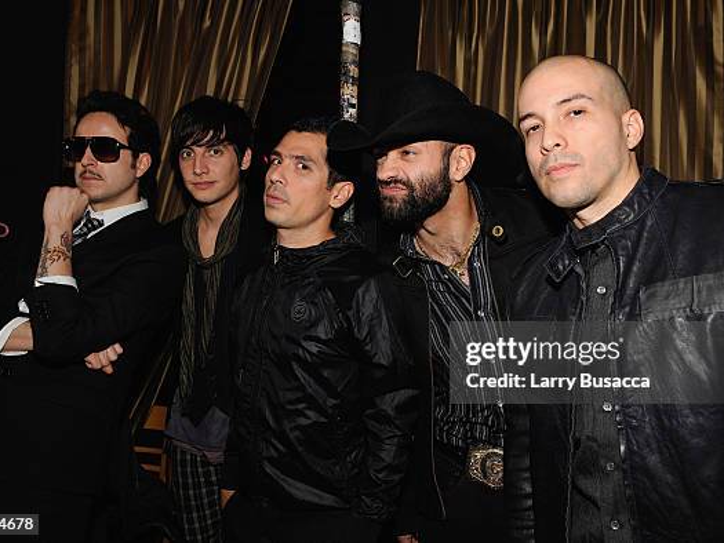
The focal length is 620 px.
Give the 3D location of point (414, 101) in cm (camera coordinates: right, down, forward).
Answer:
(21, -68, 245)

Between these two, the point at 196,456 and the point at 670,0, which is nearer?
the point at 196,456

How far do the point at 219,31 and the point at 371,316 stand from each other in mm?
2666

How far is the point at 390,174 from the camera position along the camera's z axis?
244 centimetres

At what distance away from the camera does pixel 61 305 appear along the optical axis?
2256mm

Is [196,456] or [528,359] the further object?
[196,456]

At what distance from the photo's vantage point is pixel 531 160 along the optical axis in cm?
176

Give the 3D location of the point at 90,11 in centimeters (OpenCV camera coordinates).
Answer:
(-182, -174, 417)

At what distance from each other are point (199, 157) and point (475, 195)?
1.33 m

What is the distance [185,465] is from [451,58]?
2776 mm

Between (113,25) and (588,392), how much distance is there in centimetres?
390

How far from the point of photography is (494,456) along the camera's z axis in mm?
2171

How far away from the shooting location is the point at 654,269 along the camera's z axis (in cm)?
158

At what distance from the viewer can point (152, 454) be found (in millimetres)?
3620

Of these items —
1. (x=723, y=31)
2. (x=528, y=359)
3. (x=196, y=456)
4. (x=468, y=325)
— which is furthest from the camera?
(x=723, y=31)

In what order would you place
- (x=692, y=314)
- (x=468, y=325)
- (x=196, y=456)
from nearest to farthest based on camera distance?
(x=692, y=314)
(x=468, y=325)
(x=196, y=456)

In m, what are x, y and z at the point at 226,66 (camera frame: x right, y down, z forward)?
(-0.87, -1.32, 3.98)

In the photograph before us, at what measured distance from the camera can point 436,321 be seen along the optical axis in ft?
7.72

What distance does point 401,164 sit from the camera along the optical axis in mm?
2433

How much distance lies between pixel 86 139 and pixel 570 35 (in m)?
2.81

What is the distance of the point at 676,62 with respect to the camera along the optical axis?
142 inches

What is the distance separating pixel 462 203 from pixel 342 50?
5.57ft

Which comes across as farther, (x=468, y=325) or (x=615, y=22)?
(x=615, y=22)
